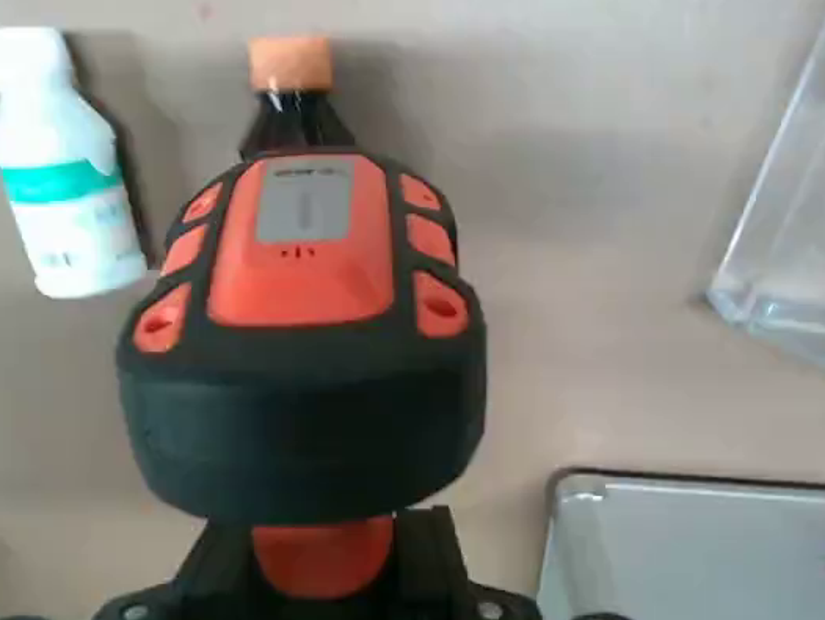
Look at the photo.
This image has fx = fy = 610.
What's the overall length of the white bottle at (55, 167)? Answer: 98 millimeters.
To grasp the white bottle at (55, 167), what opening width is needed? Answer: 42 millimeters.
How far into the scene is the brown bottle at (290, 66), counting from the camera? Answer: 204 millimeters.
